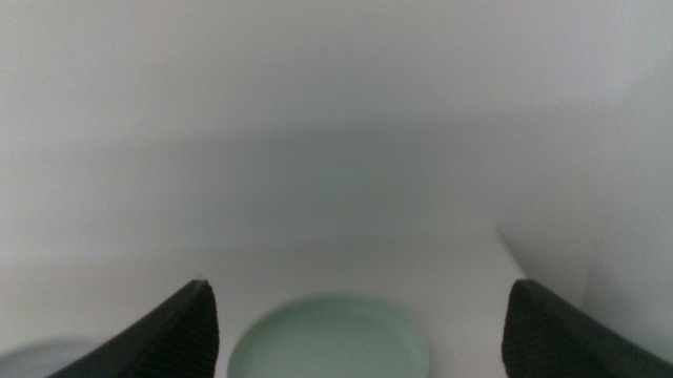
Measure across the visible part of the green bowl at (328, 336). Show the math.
Physical span ≈ 19.3 cm
Opposite edges: (243, 335), (425, 335)
Apparent span = 425 - 243 = 182 px
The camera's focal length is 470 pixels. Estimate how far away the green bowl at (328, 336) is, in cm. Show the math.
Distance from the camera = focal length * physical span / apparent span = 470 * 19.3 / 182 = 49.8 cm
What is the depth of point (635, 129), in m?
0.58
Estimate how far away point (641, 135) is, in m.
0.57
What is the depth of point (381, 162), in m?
0.64
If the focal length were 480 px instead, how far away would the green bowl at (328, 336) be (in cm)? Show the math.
Distance from the camera = focal length * physical span / apparent span = 480 * 19.3 / 182 = 50.9 cm
